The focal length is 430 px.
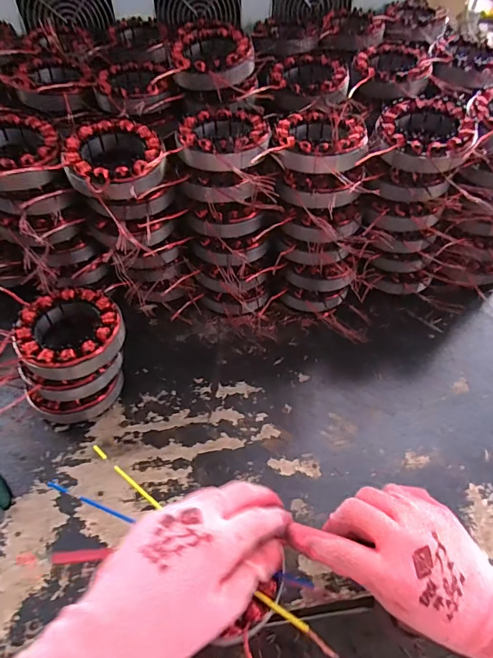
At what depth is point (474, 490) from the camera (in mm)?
368

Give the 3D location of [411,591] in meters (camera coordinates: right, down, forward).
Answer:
(0.098, 0.155, 0.252)

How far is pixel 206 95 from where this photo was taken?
449mm

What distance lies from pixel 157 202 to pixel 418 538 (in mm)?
348

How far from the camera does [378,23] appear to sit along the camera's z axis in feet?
1.837

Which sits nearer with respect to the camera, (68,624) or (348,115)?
(68,624)

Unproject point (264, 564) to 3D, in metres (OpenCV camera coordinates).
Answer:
(0.012, 0.154, 0.279)

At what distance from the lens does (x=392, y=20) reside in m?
0.569

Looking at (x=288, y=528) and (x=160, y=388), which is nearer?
(x=288, y=528)

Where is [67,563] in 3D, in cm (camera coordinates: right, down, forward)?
(-13.7, 18.0, 32.8)

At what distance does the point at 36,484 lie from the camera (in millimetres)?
368

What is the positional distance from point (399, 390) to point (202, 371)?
20.3cm

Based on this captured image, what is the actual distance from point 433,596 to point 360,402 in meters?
0.194

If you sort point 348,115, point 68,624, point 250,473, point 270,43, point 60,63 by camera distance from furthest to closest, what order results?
point 270,43
point 60,63
point 348,115
point 250,473
point 68,624

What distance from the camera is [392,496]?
0.961 ft

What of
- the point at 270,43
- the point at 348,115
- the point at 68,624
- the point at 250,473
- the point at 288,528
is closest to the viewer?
the point at 68,624

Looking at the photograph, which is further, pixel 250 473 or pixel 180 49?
pixel 180 49

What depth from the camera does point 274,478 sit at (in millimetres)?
374

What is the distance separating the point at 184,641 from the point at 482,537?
25.1 cm

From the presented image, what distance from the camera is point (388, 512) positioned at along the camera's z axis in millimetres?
279

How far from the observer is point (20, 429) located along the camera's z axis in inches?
15.86

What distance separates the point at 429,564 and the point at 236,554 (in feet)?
0.382

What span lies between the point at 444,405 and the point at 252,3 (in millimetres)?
577
